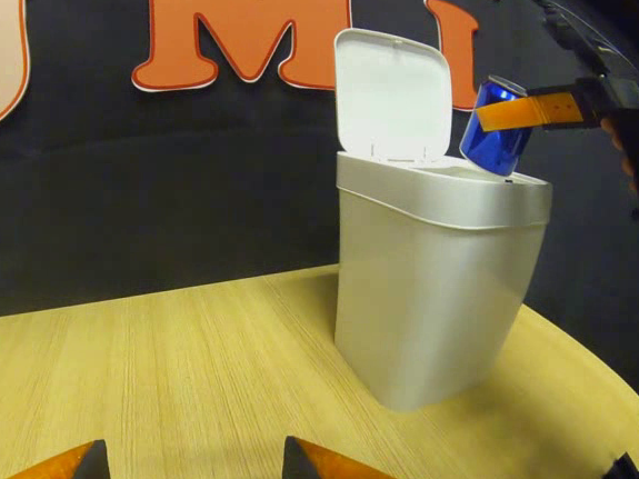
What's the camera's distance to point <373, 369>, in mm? around 400 mm
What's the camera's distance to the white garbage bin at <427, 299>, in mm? around 318 mm
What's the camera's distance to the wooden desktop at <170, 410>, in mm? around 338 mm
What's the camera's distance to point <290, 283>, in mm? around 656 mm
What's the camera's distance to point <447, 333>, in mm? around 334 mm
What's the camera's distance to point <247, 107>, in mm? around 502 mm
